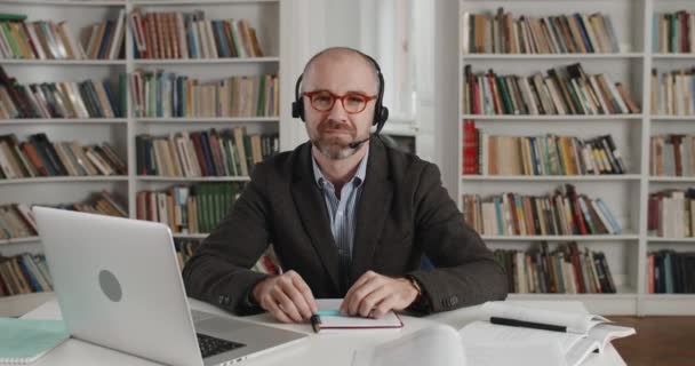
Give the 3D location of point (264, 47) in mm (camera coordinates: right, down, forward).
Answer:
(-488, -797, 5062)

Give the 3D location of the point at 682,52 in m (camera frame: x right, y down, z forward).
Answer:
(1.85, -0.72, 4.75)

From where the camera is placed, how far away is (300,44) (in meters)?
5.00

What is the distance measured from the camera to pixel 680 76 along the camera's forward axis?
15.6 ft

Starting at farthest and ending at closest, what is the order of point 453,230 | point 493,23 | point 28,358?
point 493,23, point 453,230, point 28,358

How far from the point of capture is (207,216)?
16.3 ft

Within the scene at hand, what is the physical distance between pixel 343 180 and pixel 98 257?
94cm

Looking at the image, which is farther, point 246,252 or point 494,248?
point 494,248

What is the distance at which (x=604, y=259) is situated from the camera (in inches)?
190

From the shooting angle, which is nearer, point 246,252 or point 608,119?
point 246,252

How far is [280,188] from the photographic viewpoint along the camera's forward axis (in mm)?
2227

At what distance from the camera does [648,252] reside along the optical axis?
4.96m

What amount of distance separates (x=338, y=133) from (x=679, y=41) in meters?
3.28

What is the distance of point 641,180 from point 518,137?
2.34 ft

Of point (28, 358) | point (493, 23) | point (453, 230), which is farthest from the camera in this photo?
point (493, 23)

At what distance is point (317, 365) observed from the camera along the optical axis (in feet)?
4.67

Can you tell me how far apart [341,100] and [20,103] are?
129 inches

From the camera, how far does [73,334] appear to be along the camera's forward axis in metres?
1.58

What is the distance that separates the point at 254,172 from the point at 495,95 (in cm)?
275

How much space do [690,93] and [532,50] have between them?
35.8 inches

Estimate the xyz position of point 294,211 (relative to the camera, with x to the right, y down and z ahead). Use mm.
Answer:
(-136, 72, 2201)

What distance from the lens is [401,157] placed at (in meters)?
2.29

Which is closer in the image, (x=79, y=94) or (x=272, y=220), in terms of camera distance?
(x=272, y=220)
